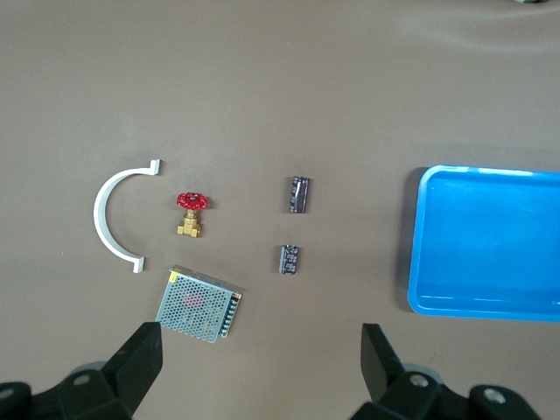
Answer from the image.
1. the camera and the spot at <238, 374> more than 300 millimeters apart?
yep
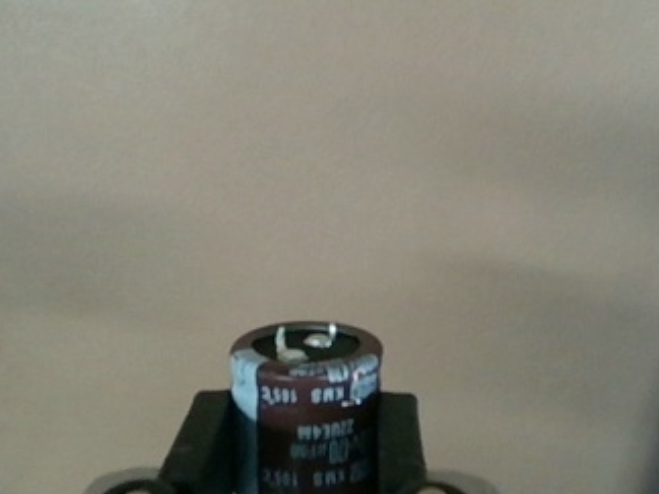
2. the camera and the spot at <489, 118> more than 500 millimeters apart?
nope
